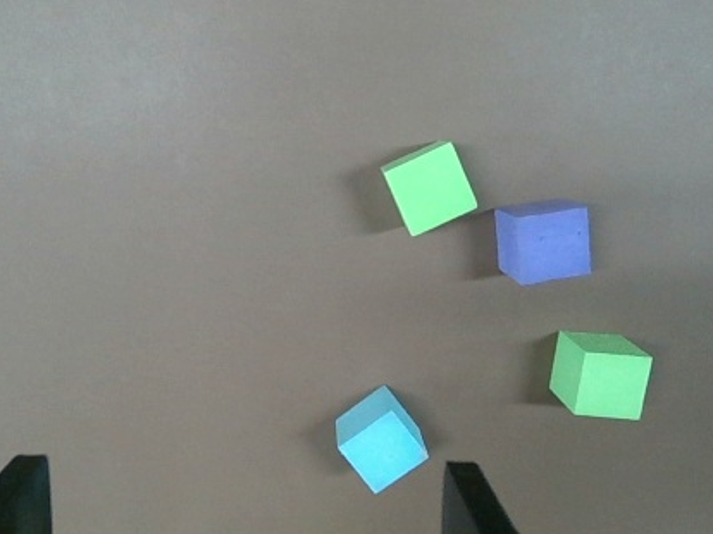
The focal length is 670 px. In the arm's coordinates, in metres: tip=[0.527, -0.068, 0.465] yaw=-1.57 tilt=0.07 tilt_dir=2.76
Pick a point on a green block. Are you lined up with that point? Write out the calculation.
Green block: at (427, 180)
Going straight down, the gripper lands at: (291, 234)
Gap right in the picture ≈ 0.117 m
Gap up in the picture ≈ 0.053 m
Picture right, in the arm's axes = (cos(yaw), sin(yaw)) = (cos(-1.57), sin(-1.57)) = (0.001, -1.000)
Picture up, in the arm's axes = (-sin(yaw), cos(yaw)) = (1.000, 0.001)
Move = gap right × picture right + gap up × picture up = 0.117 × (0.001, -1.000) + 0.053 × (1.000, 0.001) = (0.053, -0.117) m
Target = tip + move = (0.527, -0.068) + (0.053, -0.117) = (0.580, -0.185) m
Length of the move = √(0.053² + (-0.117)²) = 0.128 m
Lined up (within 0.02 m)? 0.128 ≥ 0.02, so no
